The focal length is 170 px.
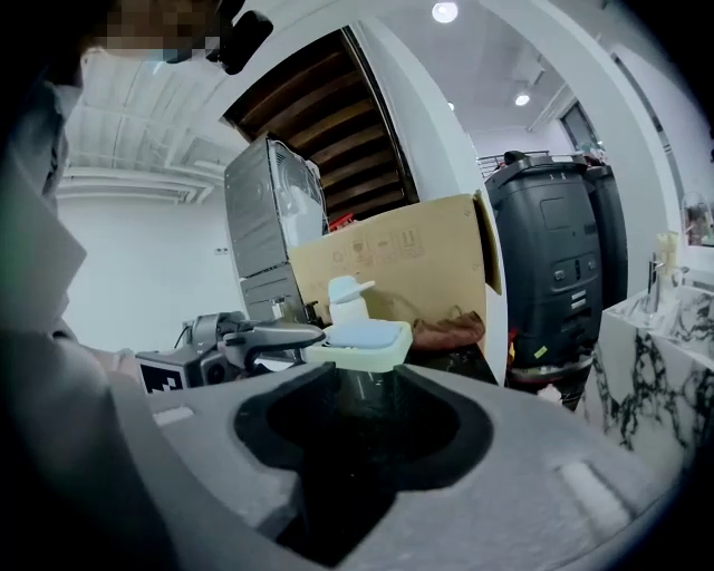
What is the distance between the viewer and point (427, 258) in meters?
0.384

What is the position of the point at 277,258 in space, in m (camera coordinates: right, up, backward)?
(-0.468, 0.133, -0.892)

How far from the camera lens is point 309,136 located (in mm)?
1375

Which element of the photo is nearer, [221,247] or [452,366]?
[452,366]

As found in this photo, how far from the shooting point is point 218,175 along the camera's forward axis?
1.596 meters

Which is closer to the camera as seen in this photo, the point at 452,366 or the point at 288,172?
the point at 452,366

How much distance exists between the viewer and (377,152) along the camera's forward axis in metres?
1.651

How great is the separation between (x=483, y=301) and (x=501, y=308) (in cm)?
22.2

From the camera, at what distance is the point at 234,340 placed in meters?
0.159

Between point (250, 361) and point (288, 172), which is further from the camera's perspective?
point (288, 172)

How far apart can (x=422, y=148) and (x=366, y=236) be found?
914mm

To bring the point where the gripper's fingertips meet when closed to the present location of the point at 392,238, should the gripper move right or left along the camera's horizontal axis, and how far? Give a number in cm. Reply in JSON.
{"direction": "right", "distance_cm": 8.4}

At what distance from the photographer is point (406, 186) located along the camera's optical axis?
1977mm

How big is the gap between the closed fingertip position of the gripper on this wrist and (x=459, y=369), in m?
0.252

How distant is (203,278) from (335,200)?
7.532ft

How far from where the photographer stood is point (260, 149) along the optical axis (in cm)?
80.4

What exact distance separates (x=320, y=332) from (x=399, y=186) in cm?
235.9

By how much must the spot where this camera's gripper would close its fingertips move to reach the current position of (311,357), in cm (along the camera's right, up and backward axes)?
(-4.6, -3.0, -6.6)

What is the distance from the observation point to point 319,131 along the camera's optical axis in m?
1.333

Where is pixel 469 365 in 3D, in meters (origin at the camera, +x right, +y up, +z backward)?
(0.194, -0.149, -0.251)

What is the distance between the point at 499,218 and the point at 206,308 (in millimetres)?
3329

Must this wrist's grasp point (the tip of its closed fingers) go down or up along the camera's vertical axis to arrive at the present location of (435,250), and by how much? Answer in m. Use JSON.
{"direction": "up", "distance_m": 0.127}

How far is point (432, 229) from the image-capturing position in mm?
362

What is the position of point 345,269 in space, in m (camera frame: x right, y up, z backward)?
(-0.040, 0.034, -0.454)

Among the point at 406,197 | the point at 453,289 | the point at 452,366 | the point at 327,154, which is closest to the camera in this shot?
the point at 452,366

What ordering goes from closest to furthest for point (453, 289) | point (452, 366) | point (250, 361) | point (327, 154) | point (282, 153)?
point (250, 361)
point (452, 366)
point (453, 289)
point (282, 153)
point (327, 154)

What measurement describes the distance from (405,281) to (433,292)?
76mm
